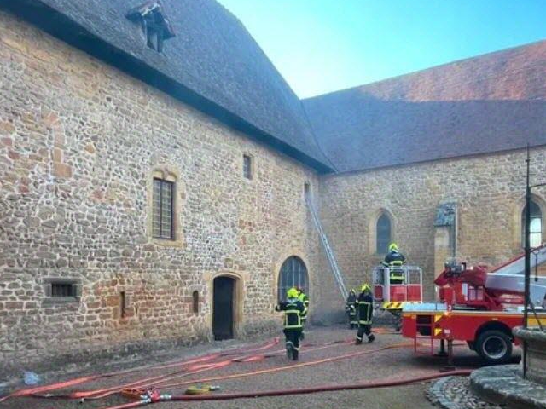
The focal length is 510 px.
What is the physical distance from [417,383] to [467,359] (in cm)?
308

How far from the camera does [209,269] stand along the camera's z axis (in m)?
14.3

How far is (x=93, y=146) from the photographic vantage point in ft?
35.3

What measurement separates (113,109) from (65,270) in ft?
12.3

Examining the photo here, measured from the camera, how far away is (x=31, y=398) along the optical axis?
743 cm

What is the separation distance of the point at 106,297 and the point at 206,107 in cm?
610

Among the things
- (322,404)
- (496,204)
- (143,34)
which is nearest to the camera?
(322,404)

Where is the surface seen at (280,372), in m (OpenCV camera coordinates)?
(0.12, 3.02, 9.22)

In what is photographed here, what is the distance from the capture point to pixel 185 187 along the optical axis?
13484 mm

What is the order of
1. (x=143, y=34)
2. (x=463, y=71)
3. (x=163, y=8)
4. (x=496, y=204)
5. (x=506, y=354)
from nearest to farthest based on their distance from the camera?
(x=506, y=354) < (x=143, y=34) < (x=163, y=8) < (x=496, y=204) < (x=463, y=71)

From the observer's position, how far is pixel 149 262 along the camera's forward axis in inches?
474

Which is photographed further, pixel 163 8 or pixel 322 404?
pixel 163 8

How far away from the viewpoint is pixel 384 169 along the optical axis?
20690 mm

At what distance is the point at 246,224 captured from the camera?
16253 millimetres

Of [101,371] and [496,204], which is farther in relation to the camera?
[496,204]

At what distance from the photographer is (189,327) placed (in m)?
13.2

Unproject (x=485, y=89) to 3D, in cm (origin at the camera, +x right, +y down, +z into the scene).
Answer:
(851, -462, 2080)

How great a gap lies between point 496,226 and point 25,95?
15.6 metres

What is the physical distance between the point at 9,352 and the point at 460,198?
15.6 metres

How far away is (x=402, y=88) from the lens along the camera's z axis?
933 inches

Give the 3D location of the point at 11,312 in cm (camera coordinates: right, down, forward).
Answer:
(-455, 187, 882)

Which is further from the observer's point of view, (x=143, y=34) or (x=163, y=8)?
(x=163, y=8)

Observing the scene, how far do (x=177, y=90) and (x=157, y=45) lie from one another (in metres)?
1.28
